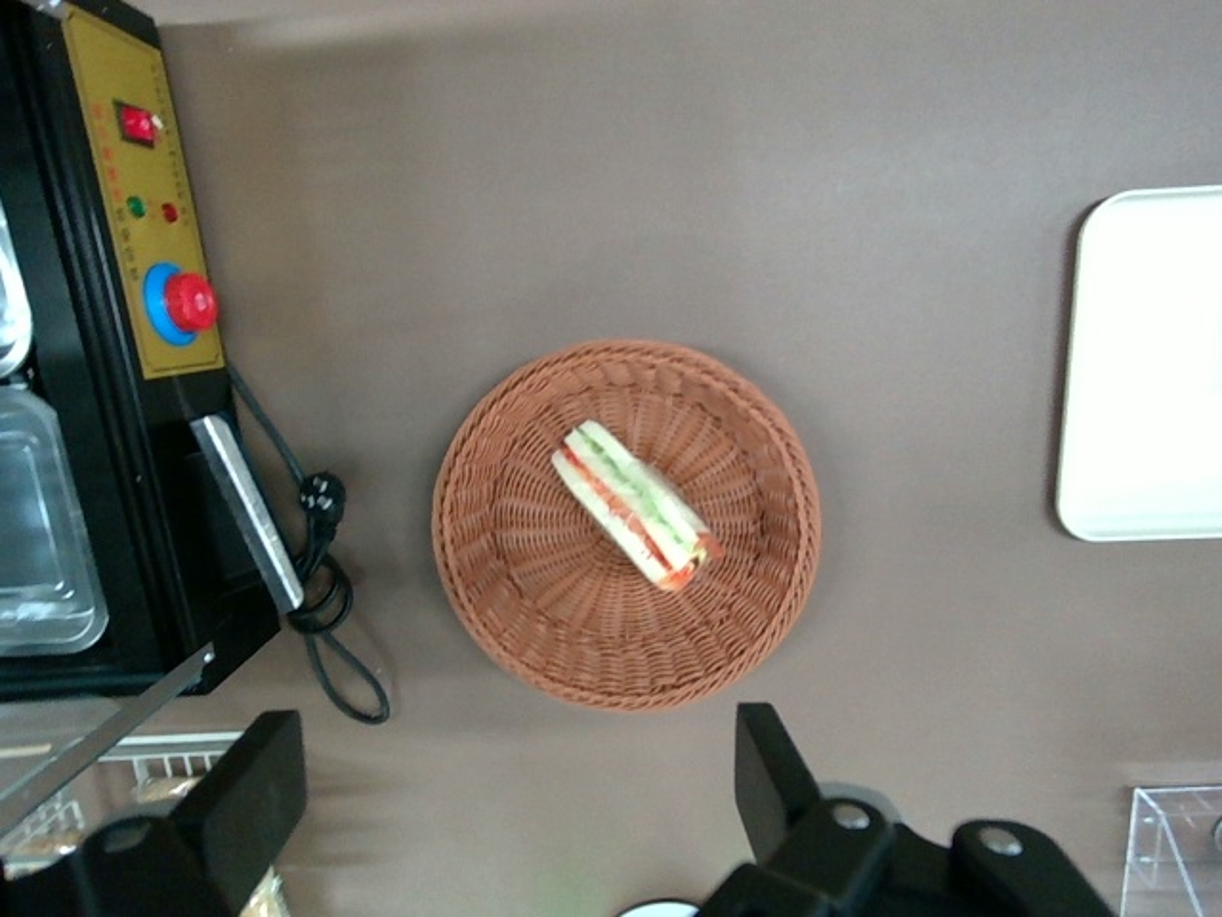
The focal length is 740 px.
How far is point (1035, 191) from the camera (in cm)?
54.5
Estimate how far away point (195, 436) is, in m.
0.53
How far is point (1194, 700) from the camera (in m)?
0.62
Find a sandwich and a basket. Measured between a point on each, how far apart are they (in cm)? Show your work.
Sandwich: at (632, 503), depth ≈ 52.5 cm
Basket: at (554, 612), depth ≈ 62.8 cm
Offset across the image ≈ 11.6 cm
Depth offset = 62.8 − 52.5 = 10.3 cm
Distance = √(offset across the image² + depth offset²) = √(11.6² + 10.3²) = 15.5 cm
